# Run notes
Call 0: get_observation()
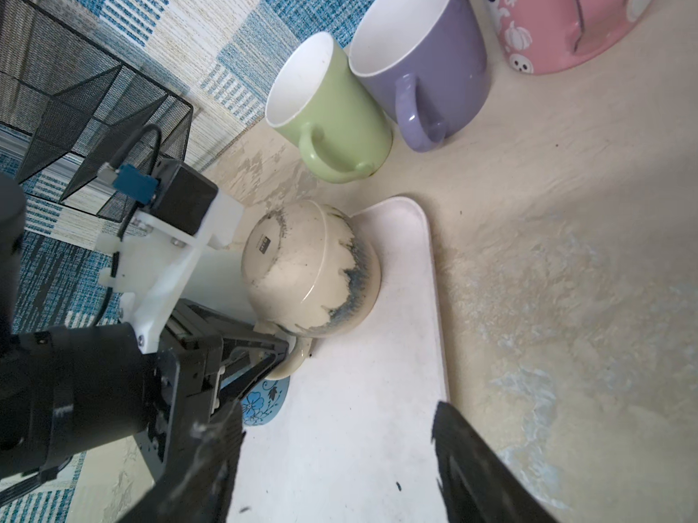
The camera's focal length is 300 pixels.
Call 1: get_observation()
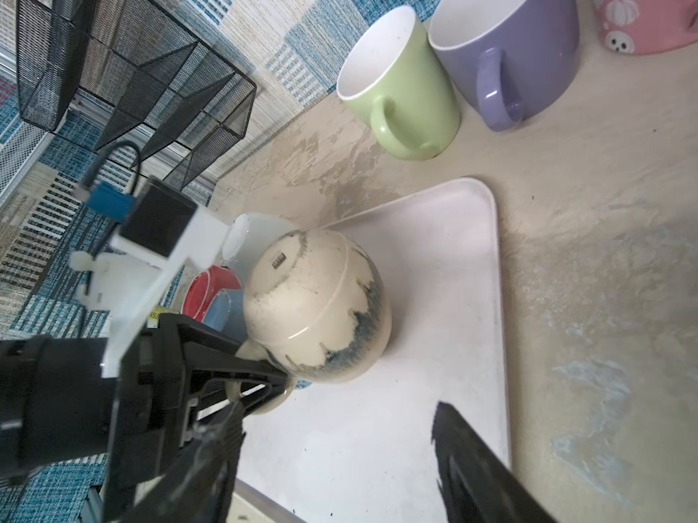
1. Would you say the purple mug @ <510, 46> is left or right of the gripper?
I'd say right.
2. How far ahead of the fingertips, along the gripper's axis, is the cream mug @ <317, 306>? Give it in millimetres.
91 mm along the approach axis.
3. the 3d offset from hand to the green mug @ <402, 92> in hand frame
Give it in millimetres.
The move is 50 mm right, 86 mm up and 212 mm forward.
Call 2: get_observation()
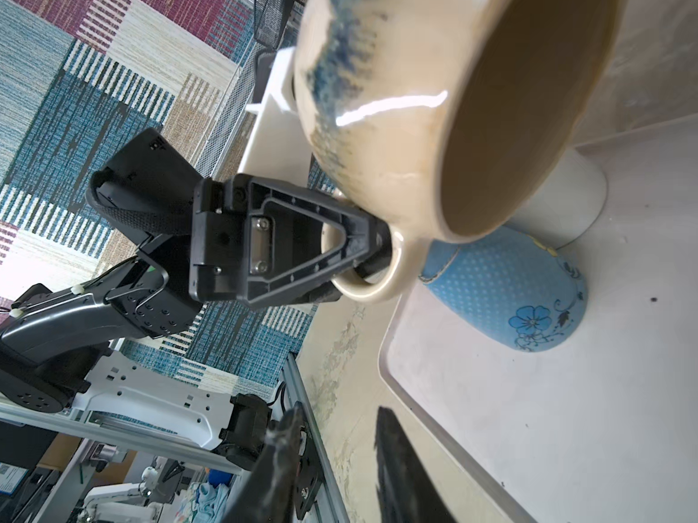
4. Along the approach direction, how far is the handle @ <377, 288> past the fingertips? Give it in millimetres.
50 mm from the fingertips.
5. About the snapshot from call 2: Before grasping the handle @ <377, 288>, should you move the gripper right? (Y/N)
Y
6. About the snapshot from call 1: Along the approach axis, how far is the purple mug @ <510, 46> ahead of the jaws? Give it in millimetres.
Something like 165 mm.
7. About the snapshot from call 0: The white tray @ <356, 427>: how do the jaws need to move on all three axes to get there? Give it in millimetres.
The move is 12 mm right, 125 mm down and 87 mm forward.
